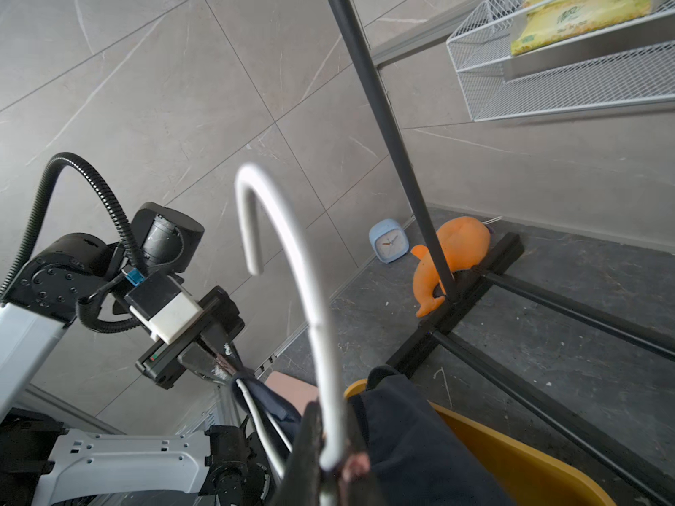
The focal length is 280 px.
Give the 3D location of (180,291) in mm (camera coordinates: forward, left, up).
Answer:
(247, 137, -31)

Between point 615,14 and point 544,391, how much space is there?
427 mm

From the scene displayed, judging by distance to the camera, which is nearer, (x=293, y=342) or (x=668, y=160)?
(x=668, y=160)

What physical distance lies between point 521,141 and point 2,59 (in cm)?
90.3

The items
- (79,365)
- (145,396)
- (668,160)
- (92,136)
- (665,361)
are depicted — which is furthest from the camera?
(145,396)

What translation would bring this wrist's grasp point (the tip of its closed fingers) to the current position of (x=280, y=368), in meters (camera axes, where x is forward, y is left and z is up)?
(0.615, 0.144, -0.220)

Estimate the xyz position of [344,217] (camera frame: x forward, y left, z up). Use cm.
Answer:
(83.2, -1.9, 9.7)

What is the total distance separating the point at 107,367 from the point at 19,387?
0.398 meters

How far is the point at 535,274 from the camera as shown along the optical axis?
1.801 ft

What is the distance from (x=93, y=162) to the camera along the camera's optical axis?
526 millimetres

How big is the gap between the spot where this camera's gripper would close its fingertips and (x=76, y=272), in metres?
0.312

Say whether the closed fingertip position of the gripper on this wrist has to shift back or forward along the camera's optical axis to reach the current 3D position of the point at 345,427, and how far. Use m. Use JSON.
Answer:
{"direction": "back", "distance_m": 0.018}

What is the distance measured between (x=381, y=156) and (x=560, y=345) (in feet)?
1.985

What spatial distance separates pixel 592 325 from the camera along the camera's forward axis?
438 millimetres

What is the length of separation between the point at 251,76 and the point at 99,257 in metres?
0.493

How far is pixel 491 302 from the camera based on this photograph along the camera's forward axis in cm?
55.4

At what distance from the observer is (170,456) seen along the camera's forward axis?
402mm

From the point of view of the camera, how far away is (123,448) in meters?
0.379

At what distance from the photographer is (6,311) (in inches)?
10.56

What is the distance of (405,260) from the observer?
75.6 cm

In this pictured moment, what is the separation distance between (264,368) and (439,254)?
538mm

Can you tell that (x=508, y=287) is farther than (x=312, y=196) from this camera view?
No

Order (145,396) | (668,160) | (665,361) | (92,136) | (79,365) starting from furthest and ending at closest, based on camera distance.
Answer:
1. (145,396)
2. (79,365)
3. (92,136)
4. (668,160)
5. (665,361)

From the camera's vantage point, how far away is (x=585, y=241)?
1.780 feet

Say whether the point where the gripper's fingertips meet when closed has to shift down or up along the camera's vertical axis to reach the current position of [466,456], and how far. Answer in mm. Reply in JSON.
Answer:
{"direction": "down", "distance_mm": 162}

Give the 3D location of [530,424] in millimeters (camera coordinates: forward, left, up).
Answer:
(399, -271, -224)

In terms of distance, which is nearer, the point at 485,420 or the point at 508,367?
the point at 485,420
